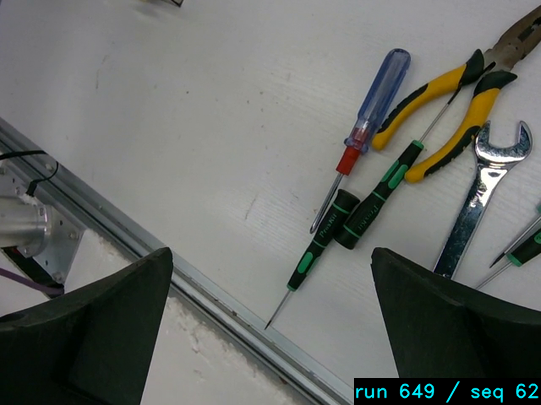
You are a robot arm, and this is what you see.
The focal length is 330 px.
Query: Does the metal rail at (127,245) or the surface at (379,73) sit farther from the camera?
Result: metal rail at (127,245)
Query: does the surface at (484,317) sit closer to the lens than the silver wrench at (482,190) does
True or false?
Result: true
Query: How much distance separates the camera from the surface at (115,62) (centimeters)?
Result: 39.2
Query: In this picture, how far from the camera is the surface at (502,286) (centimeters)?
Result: 23.0
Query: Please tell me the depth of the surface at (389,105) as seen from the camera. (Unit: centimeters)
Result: 25.4
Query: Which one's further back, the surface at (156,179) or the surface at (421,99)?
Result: surface at (156,179)
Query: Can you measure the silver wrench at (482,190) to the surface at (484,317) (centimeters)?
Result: 19.6
